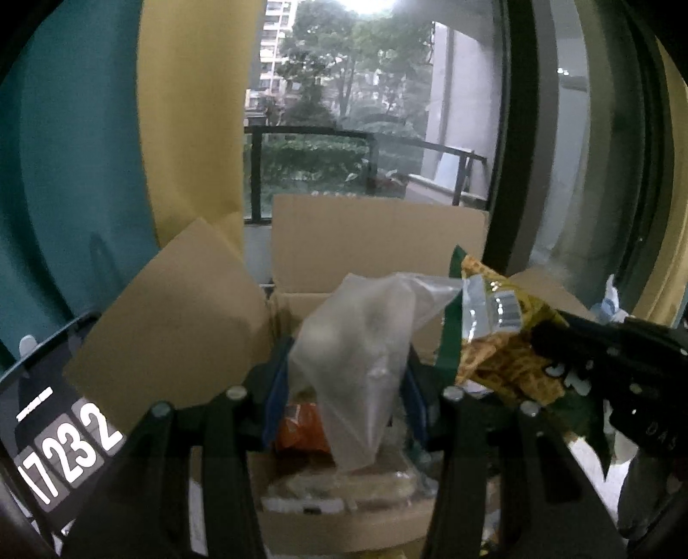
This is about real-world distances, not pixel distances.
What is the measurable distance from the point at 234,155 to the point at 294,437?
9.95 inches

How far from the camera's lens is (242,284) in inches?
9.26

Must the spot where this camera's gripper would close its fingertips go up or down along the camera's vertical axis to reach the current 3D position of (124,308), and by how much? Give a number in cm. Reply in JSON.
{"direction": "up", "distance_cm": 1.9}

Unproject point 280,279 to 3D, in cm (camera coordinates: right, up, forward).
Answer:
(-6.7, -0.1, 28.1)

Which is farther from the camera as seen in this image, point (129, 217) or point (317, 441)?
point (317, 441)

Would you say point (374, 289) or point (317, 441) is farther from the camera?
point (317, 441)

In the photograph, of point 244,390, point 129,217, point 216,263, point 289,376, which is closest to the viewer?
point 244,390

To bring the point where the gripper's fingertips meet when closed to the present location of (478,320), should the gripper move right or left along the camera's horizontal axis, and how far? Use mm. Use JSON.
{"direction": "right", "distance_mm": 64}

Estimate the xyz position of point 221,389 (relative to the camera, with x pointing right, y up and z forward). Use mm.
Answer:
(-73, -68, 137)

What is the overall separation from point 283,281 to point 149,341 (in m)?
0.183

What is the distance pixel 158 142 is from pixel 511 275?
432mm

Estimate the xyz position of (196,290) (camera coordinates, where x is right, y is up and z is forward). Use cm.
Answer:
(-10.2, -0.8, 16.5)

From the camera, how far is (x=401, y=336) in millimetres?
96

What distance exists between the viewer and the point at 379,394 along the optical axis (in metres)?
0.087

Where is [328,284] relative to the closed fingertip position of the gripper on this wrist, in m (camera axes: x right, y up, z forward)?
(-0.014, 0.028, 0.163)

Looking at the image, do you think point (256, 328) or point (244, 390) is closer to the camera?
point (244, 390)

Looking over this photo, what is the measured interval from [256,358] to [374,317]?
0.136 metres

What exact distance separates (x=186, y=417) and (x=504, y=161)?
0.409m

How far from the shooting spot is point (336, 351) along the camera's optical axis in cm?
9.3

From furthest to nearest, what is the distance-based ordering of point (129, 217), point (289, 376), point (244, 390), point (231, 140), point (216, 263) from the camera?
point (216, 263) → point (231, 140) → point (129, 217) → point (289, 376) → point (244, 390)

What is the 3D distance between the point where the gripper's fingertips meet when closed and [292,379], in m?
0.035

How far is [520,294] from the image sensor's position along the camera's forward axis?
4.61 inches

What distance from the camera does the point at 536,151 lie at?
0.786 ft

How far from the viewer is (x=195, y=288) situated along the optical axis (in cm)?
16.5

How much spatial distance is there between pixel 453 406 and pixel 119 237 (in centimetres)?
19.5

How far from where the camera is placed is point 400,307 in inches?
4.05

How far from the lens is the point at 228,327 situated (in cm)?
18.0
